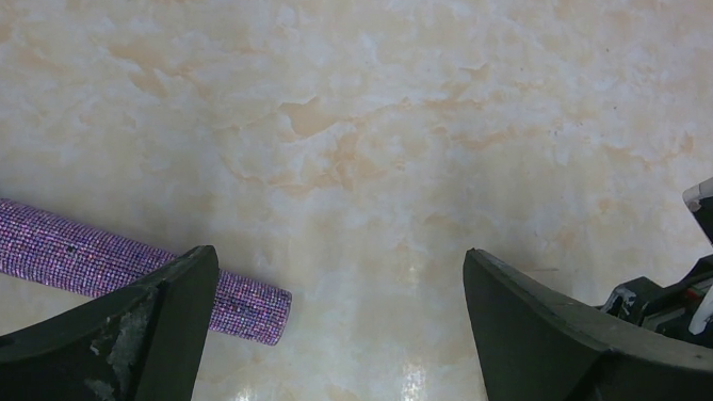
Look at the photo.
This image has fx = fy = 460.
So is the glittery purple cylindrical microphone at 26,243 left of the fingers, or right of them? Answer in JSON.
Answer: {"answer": "left"}
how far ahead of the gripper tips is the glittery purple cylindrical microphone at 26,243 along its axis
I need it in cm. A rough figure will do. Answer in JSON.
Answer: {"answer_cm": 6}
